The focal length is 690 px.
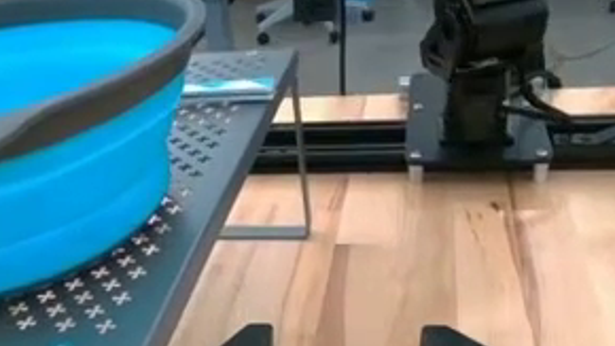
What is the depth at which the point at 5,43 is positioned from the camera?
13.98 inches

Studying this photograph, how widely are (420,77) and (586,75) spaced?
94.29 inches

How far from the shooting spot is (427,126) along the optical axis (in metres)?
0.661

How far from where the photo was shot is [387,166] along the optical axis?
64.1 cm

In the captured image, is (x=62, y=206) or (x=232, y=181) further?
(x=232, y=181)

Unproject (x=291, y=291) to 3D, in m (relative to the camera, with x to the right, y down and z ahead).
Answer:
(-0.012, 0.087, 0.498)

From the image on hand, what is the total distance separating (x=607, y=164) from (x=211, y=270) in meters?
0.357

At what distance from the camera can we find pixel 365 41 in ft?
11.602

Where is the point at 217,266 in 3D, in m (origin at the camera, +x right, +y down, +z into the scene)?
(-0.071, 0.074, 0.535)

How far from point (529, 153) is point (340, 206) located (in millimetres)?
169

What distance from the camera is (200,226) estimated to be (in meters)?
0.293

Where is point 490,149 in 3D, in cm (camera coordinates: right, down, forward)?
(16.0, -1.9, 61.2)

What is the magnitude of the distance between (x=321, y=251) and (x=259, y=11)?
3.294 m

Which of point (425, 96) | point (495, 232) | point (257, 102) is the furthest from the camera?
point (425, 96)

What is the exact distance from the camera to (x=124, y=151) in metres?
0.242

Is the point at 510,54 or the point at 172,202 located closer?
the point at 172,202

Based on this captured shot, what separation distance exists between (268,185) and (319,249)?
0.389 ft

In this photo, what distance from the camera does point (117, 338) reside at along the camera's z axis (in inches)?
9.14

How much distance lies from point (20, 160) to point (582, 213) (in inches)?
18.13

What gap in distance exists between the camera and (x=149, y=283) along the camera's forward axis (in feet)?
0.850

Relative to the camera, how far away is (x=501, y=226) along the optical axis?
1.791 ft

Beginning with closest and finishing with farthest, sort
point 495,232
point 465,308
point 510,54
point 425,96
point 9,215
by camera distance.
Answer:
point 9,215 → point 465,308 → point 495,232 → point 510,54 → point 425,96

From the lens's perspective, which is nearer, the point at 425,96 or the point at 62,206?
the point at 62,206
